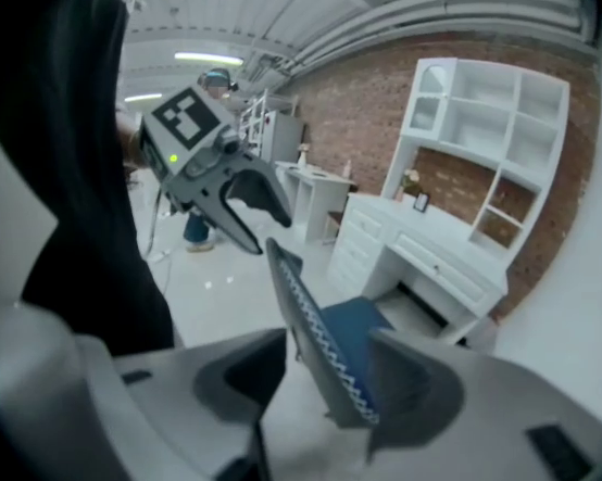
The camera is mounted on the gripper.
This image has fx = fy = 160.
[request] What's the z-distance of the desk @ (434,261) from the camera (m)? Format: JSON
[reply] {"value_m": 0.600}
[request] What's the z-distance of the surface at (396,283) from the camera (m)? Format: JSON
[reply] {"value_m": 1.364}
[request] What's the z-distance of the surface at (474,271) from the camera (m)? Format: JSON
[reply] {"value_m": 0.434}
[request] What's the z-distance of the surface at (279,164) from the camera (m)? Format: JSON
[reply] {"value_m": 2.206}
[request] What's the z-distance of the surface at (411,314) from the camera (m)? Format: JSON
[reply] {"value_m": 1.126}
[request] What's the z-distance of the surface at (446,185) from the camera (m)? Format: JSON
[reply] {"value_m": 0.952}
